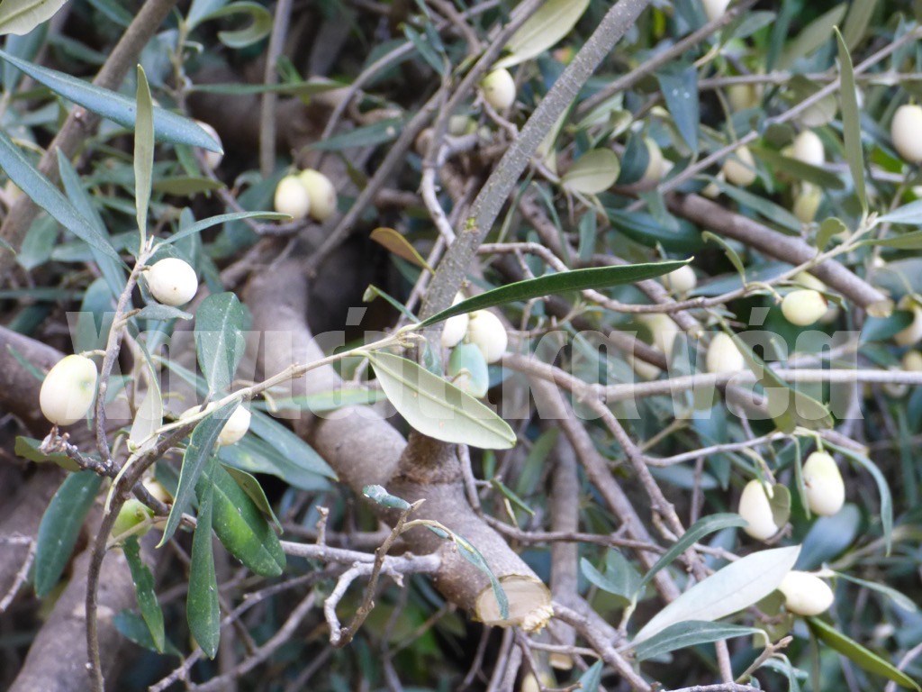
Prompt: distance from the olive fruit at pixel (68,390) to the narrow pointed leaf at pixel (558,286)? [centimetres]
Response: 13.6 cm.

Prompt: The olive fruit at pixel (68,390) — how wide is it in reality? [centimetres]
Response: 1.4 cm.

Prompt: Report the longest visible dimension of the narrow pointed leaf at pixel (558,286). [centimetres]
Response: 6.6 cm.

